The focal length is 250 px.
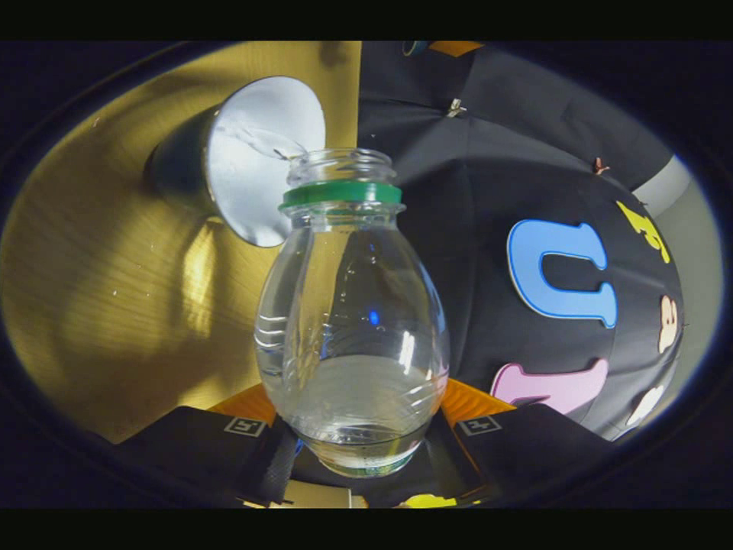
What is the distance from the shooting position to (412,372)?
6.9cm

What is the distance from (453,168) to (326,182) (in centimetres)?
44.5

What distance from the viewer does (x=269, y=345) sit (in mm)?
70

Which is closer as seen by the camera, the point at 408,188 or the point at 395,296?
the point at 395,296

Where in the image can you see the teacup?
(251,164)

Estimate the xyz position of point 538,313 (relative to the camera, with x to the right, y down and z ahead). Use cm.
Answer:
(33.0, 8.0, 37.6)

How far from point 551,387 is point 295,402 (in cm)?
50.0

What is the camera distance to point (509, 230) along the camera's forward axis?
0.402 m

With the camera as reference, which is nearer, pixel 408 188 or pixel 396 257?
pixel 396 257

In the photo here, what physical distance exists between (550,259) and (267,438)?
1.686 feet

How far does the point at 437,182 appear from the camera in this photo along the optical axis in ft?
1.413

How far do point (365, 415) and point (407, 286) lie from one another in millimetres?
50

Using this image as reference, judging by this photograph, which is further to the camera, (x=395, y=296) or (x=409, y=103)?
(x=409, y=103)

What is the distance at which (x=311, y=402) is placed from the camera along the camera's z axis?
0.220 feet

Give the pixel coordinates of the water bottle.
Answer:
(352, 328)

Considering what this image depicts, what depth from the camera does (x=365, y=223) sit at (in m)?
0.070

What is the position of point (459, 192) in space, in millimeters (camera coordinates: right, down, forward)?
(178, -179, 420)

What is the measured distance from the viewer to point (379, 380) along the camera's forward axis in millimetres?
66

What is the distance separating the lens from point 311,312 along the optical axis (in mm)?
66
